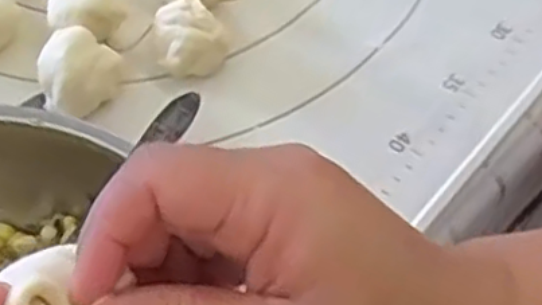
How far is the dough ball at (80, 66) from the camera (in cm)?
45.2
